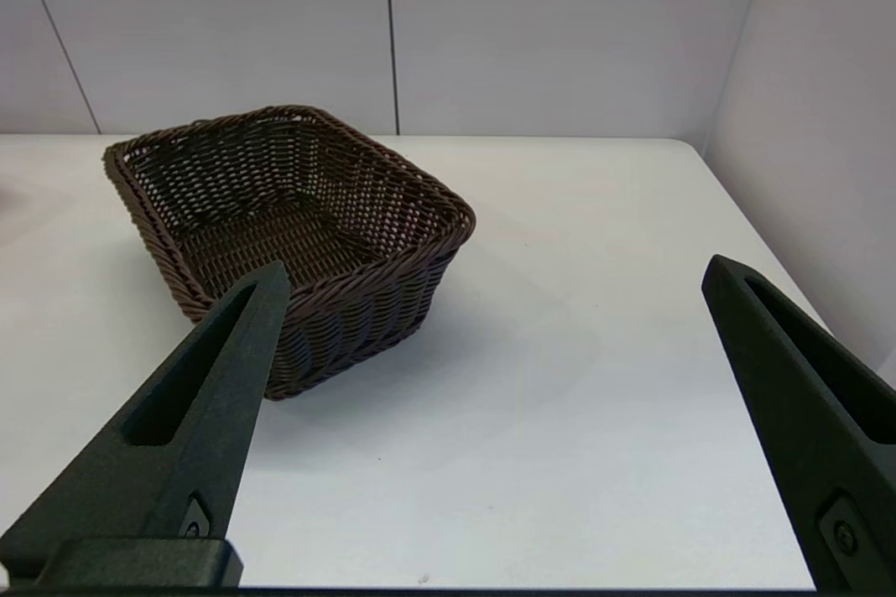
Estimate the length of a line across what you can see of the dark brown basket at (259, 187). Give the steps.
Actual size ~ 20.3 cm
Edges: (170, 289), (408, 162)
Size in the image = sqrt((408 - 170)**2 + (289 - 162)**2) = 270 px
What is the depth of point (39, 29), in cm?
64.1
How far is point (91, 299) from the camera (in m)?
0.464
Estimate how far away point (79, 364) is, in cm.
40.5
